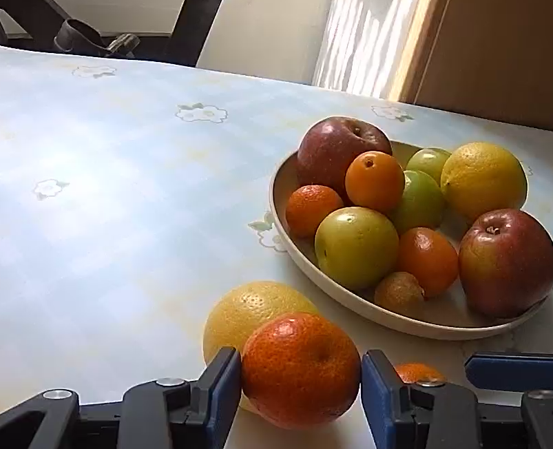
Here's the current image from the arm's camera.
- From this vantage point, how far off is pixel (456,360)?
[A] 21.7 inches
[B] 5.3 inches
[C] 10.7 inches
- C
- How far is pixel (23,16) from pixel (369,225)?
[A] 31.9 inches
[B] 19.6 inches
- A
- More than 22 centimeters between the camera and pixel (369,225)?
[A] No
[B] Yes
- B
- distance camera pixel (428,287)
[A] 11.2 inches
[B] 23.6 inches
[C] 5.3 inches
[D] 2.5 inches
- A
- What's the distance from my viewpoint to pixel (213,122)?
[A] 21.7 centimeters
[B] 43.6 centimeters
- B
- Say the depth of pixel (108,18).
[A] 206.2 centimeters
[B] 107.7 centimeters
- B
